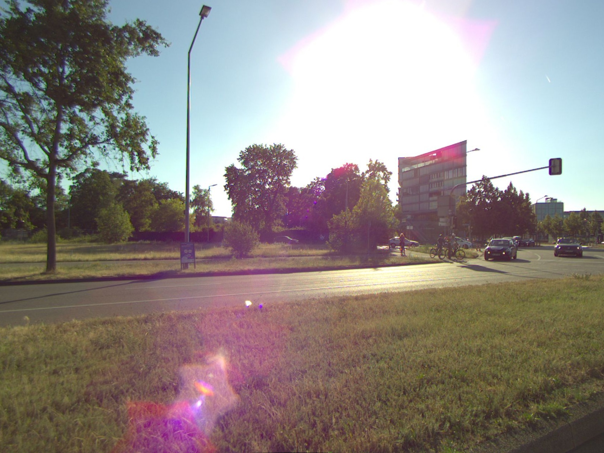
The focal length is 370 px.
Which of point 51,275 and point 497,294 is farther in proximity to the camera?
point 51,275

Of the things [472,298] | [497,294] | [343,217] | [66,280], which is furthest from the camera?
[343,217]

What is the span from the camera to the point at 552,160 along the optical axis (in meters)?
22.9

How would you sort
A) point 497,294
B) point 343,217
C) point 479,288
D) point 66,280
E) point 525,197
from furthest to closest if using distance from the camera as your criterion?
point 525,197
point 343,217
point 66,280
point 479,288
point 497,294

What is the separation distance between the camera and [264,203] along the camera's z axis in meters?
77.8

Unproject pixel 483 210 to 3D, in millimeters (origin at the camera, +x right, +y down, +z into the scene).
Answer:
(34234, -2820, 70900)

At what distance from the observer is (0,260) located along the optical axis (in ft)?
58.4

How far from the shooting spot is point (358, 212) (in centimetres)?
3920

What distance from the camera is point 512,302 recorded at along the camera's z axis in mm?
6630

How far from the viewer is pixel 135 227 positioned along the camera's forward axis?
7716 cm

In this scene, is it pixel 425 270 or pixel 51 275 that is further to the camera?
pixel 425 270

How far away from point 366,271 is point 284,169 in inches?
2517

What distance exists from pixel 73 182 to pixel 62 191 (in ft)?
234

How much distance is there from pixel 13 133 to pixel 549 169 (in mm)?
27471

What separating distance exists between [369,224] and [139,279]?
89.7 ft

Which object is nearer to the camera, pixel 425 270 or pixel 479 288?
pixel 479 288

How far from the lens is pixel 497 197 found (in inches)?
2970

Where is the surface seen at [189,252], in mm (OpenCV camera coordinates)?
(-4987, 1096, 16383)

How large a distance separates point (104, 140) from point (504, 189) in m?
82.1

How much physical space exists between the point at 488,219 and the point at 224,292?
71702 mm

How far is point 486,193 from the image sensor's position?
241ft

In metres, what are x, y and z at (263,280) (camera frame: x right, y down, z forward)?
(-1.30, 1.73, 12.41)

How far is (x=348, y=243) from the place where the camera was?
97.6 ft
